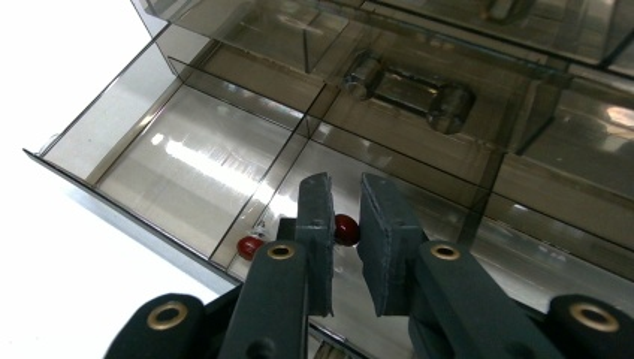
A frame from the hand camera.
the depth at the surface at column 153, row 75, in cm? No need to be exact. I'd say 15 centimetres.
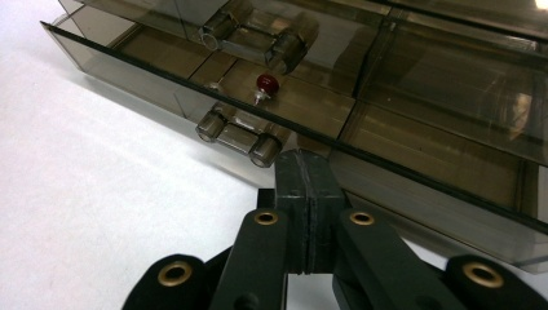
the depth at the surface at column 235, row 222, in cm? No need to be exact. I'd say 11 centimetres.
